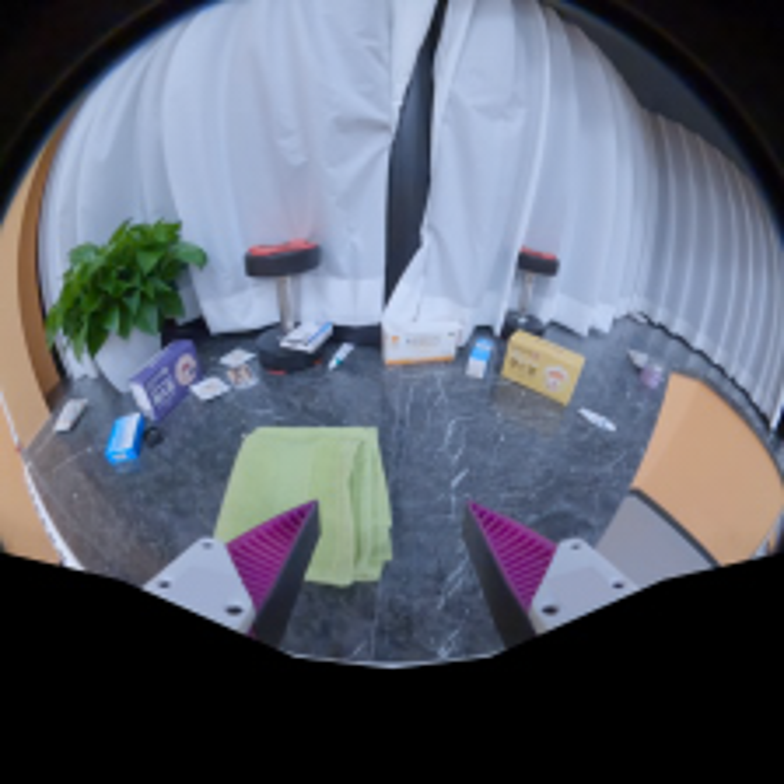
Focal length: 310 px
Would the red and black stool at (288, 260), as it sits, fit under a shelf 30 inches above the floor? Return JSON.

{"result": true}

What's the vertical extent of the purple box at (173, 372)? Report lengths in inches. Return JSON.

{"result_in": 3.7}

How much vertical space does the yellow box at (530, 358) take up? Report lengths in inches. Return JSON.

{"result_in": 3.8}

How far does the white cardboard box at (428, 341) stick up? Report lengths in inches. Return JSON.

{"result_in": 2.9}

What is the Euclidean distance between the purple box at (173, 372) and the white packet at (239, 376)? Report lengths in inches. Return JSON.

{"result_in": 6.2}

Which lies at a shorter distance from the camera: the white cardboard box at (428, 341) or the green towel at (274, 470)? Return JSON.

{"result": "green towel"}

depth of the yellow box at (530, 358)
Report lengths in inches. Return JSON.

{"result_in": 23.9}

